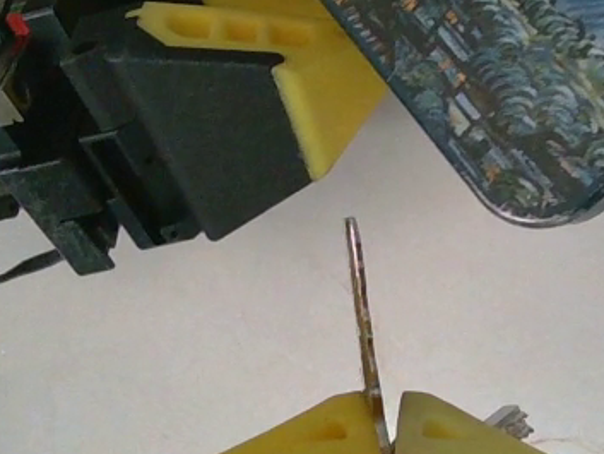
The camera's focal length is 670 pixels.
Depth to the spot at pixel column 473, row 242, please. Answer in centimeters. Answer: It's roughly 20.3 cm from the lens.
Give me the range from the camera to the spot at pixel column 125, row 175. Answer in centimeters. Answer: 17.7 cm, roughly.
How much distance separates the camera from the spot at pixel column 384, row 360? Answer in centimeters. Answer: The depth is 22.6 cm.
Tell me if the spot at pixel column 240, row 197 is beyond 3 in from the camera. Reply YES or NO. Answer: YES
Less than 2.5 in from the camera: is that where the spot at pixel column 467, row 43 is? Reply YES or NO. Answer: NO
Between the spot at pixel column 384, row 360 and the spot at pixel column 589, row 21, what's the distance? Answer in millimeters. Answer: About 144 mm.
